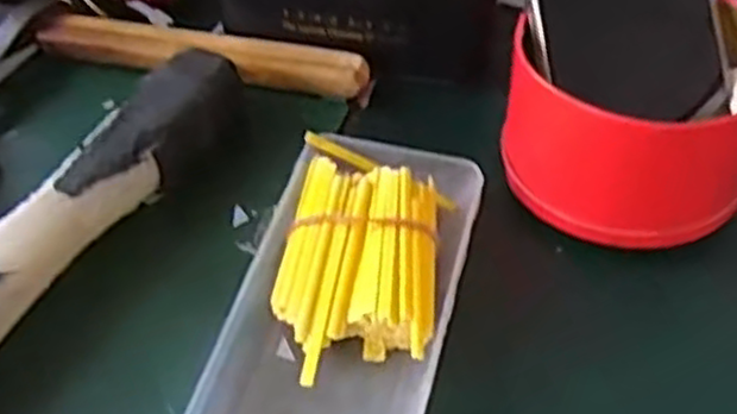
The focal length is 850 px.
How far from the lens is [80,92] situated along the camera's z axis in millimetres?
428

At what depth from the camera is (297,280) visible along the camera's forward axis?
324 mm

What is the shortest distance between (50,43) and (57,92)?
0.085ft

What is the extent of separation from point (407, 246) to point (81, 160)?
0.14 metres

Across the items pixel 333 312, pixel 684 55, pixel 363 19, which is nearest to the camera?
pixel 333 312

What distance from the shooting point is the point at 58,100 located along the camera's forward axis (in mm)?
426

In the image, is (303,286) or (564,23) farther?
(564,23)

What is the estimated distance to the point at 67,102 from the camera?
1.396 ft

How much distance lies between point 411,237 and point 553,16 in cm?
11.2

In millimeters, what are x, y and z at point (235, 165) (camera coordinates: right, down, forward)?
(-61, -19, 393)

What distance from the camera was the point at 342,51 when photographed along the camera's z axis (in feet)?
1.33

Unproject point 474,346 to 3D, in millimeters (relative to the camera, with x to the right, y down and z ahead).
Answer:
(42, 55, 338)

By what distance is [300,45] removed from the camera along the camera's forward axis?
40.9 centimetres

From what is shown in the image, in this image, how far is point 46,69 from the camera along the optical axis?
428 millimetres

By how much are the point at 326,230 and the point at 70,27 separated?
7.68 inches

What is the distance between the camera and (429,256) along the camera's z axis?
33.4 cm

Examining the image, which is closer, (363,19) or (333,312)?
(333,312)

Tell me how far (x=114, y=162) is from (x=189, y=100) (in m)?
0.04

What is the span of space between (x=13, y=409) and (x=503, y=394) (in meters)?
0.19

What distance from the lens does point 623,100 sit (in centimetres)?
35.3

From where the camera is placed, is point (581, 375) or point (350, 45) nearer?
point (581, 375)

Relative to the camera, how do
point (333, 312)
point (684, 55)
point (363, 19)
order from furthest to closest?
point (363, 19), point (684, 55), point (333, 312)

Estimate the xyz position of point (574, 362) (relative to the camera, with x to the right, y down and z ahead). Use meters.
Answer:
(0.082, 0.061, 0.337)
